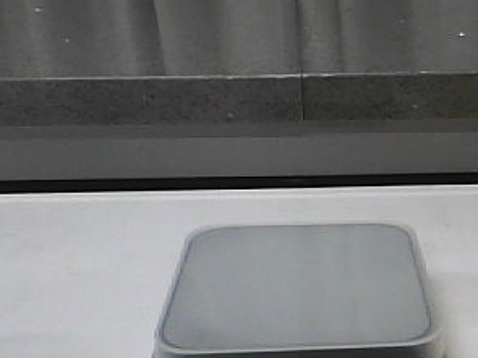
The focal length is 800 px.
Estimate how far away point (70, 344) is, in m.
0.45
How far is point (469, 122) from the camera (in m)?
0.66
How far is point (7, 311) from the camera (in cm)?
48.1
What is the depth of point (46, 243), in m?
0.57
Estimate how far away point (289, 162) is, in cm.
67.4
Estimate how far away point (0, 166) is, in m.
0.67
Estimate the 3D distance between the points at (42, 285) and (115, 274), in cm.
4.6
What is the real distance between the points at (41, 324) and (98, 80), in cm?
23.8
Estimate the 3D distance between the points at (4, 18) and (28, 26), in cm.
3.8
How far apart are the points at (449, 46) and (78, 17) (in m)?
0.60
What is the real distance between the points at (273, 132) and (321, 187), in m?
0.06
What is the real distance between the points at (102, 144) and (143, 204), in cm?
7.2
